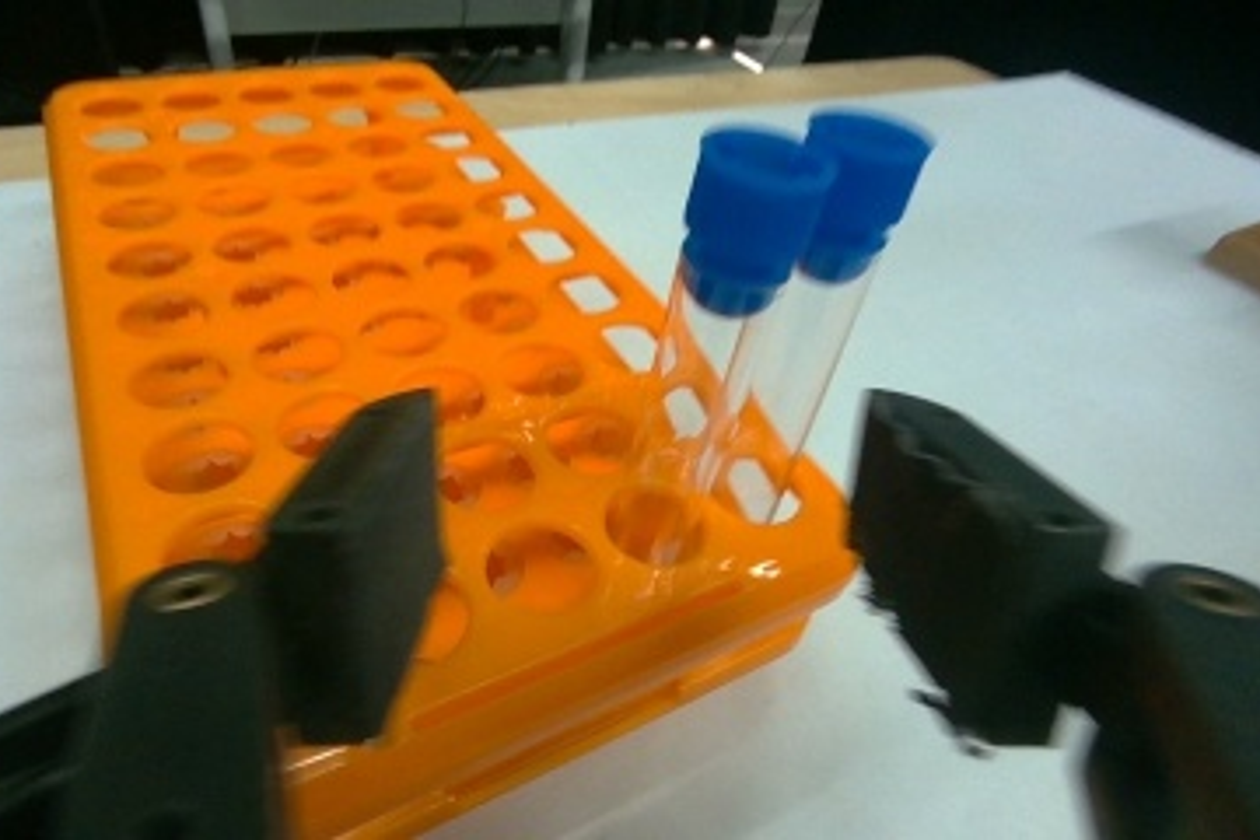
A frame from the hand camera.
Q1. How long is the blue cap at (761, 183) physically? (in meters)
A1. 0.023 meters

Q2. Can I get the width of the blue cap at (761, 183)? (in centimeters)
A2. 1.4 centimeters

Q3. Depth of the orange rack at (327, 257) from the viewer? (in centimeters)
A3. 18.4 centimeters

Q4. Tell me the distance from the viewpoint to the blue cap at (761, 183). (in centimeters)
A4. 8.4 centimeters

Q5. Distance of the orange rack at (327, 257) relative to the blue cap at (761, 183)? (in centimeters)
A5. 13.0 centimeters

